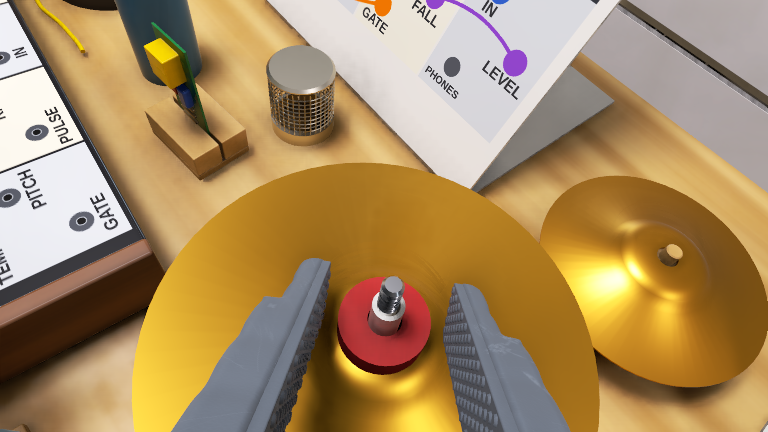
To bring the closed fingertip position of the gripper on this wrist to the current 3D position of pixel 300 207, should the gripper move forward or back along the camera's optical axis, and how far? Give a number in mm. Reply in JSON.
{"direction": "forward", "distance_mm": 49}

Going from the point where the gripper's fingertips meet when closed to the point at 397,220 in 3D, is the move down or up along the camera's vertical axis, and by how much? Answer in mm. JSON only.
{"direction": "up", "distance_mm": 31}

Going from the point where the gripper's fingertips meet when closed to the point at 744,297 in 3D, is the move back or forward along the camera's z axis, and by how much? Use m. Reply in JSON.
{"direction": "forward", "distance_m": 0.123}

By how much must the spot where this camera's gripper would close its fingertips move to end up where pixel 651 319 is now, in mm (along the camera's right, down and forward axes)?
(159, 29, 104)

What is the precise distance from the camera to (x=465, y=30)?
14.24 inches

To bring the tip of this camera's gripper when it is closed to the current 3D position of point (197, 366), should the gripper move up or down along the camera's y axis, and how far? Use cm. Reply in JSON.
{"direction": "down", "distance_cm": 2.8}

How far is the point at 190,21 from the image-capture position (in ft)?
1.29

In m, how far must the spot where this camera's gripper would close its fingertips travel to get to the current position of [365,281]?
0.01

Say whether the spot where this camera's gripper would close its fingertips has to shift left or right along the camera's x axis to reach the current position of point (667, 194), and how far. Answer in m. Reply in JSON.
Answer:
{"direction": "right", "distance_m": 0.201}

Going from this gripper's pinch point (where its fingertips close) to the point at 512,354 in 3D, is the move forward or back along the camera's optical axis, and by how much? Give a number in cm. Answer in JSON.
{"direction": "back", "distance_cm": 5.9}

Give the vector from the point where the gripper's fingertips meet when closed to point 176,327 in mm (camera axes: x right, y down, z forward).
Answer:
(-89, 14, 13)

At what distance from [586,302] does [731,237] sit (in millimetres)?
129

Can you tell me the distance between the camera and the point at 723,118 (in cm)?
121.9

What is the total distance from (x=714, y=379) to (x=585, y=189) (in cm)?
13.9

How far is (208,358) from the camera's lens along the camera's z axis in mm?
211

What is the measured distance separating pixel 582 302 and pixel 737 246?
13.0 centimetres

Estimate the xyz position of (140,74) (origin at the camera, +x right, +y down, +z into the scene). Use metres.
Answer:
(-0.199, -0.116, 0.422)

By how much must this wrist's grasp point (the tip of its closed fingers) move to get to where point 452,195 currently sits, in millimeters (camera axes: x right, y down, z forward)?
(35, -44, 66)

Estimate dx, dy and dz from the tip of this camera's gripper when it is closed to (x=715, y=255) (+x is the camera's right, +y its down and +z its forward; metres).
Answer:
(0.217, -0.007, 0.134)

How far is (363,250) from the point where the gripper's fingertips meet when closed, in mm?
40
